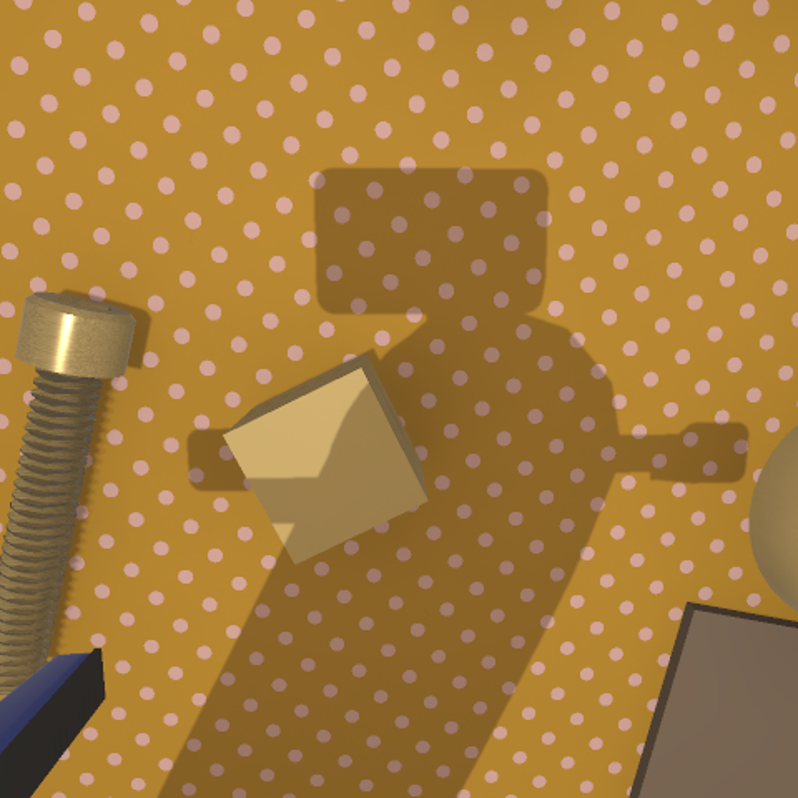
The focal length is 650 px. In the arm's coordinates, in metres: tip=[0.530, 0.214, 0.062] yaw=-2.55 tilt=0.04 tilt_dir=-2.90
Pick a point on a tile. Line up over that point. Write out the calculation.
Tile: pixel (772, 719)
Where the gripper would land: (435, 476)
Gap right in the image ≈ 0.103 m
Gap up in the image ≈ -0.076 m
Image right, in the arm's axes = (cos(yaw), sin(yaw)) = (cos(-2.55), sin(-2.55)) = (-0.830, -0.558)
Image up, in the arm's axes = (-sin(yaw), cos(yaw)) = (0.558, -0.830)
Move = gap right × image right + gap up × image up = 0.103 × (-0.830, -0.558) + (-0.076) × (0.558, -0.830) = (-0.128, 0.006) m
Goal = tip + move = (0.530, 0.214) + (-0.128, 0.006) = (0.402, 0.220) m
Distance to move = √((-0.128)² + 0.006²) = 0.128 m
Already lined up (within 0.02 m)? 0.128 ≥ 0.02, so no
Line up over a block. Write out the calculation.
Block: pixel (328, 459)
Where the gripper would land: (435, 476)
Gap right in the image ≈ -0.027 m
Gap up in the image ≈ 0.016 m
Image right, in the arm's axes = (cos(yaw), sin(yaw)) = (cos(-2.55), sin(-2.55)) = (-0.830, -0.558)
Image up, in the arm's axes = (-sin(yaw), cos(yaw)) = (0.558, -0.830)
Move = gap right × image right + gap up × image up = -0.027 × (-0.830, -0.558) + 0.016 × (0.558, -0.830) = (0.031, 0.002) m
Goal = tip + move = (0.530, 0.214) + (0.031, 0.002) = (0.561, 0.216) m
Distance to move = √(0.031² + 0.002²) = 0.031 m
Already lined up (within 0.02 m)? 0.031 ≥ 0.02, so no
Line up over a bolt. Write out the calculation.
Bolt: pixel (49, 474)
Where the gripper would land: (435, 476)
Gap right in the image ≈ -0.098 m
Gap up in the image ≈ 0.008 m
Image right, in the arm's axes = (cos(yaw), sin(yaw)) = (cos(-2.55), sin(-2.55)) = (-0.830, -0.558)
Image up, in the arm's axes = (-sin(yaw), cos(yaw)) = (0.558, -0.830)
Move = gap right × image right + gap up × image up = -0.098 × (-0.830, -0.558) + 0.008 × (0.558, -0.830) = (0.086, 0.048) m
Goal = tip + move = (0.530, 0.214) + (0.086, 0.048) = (0.616, 0.262) m
Distance to move = √(0.086² + 0.048²) = 0.098 m
Already lined up (within 0.02 m)? 0.098 ≥ 0.02, so no
